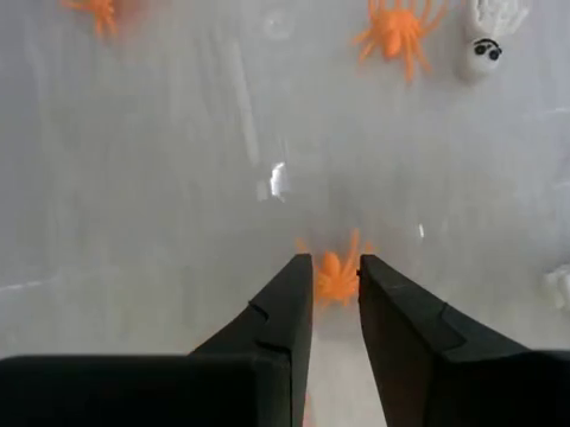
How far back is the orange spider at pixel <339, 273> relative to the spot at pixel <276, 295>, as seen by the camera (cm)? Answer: 5.6 cm
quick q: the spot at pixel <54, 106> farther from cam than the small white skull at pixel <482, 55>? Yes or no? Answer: Yes
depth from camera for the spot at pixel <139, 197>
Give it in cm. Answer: 14.4 cm
